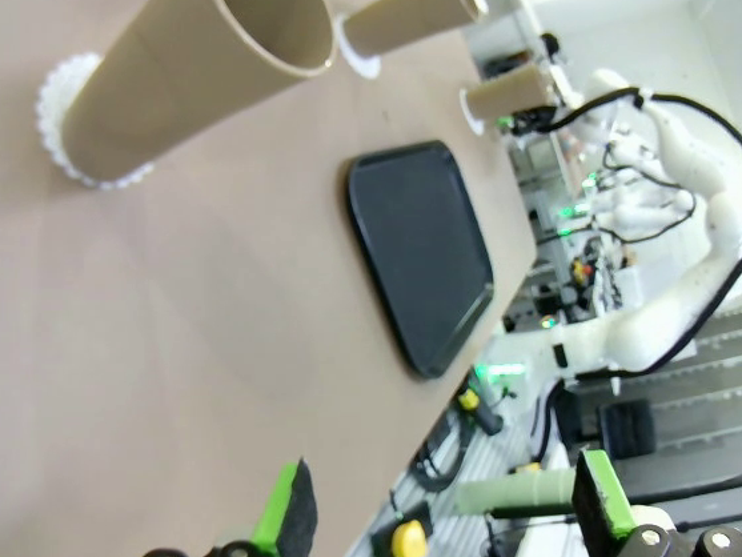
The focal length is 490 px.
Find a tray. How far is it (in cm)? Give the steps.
Pixel: (420, 253)
Edge pixels: (390, 150), (458, 350)
Size in the image = sqrt((458 - 390)^2 + (350 - 150)^2) = 211 px
Physical size ≈ 26.4 cm
Distance = focal length * physical size / size in the image = 490 * 26.4 / 211 = 61.3 cm
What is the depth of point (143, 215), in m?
0.28
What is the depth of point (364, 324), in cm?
47.0
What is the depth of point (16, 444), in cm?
18.3
